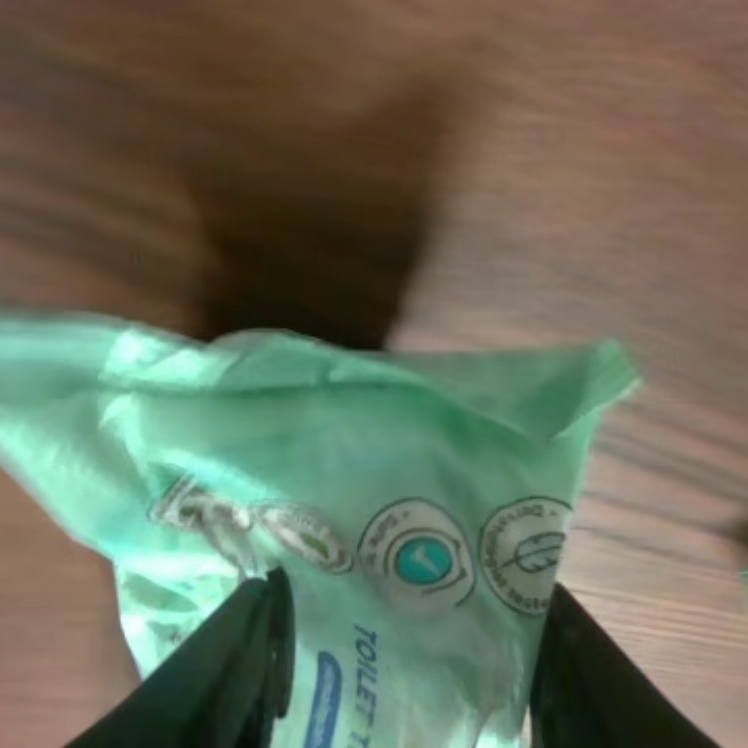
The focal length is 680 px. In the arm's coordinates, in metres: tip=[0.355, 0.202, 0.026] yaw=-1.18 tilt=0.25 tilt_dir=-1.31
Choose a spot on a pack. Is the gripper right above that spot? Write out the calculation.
Pack: pixel (354, 478)
Going straight down, the gripper lands at: (389, 619)
Error right in the picture: about -0.003 m
Error up in the picture: about 0.019 m
Picture right, in the arm's axes = (cos(yaw), sin(yaw)) = (cos(-1.18), sin(-1.18)) = (0.381, -0.925)
Picture up, in the arm's axes = (-sin(yaw), cos(yaw)) = (0.925, 0.381)
Move = error right * picture right + error up * picture up = -0.003 * (0.381, -0.925) + 0.019 * (0.925, 0.381) = (0.016, 0.010) m
Goal = tip + move = (0.355, 0.202) + (0.016, 0.010) = (0.371, 0.212) m
Length of the move = sqrt(0.016^2 + 0.010^2) = 0.019 m
Lined up (within 0.02 m)? 0.019 < 0.02, so yes
